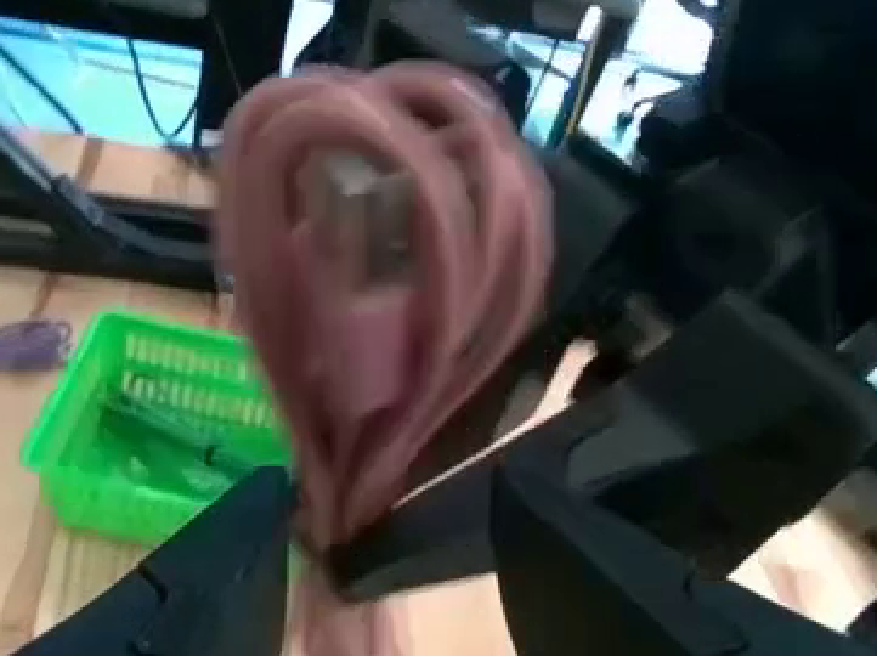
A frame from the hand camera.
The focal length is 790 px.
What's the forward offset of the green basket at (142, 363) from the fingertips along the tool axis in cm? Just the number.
31.2
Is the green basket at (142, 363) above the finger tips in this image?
yes
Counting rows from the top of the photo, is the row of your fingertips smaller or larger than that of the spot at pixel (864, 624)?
smaller
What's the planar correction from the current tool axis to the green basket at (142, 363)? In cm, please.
11.3 left, 9.9 down
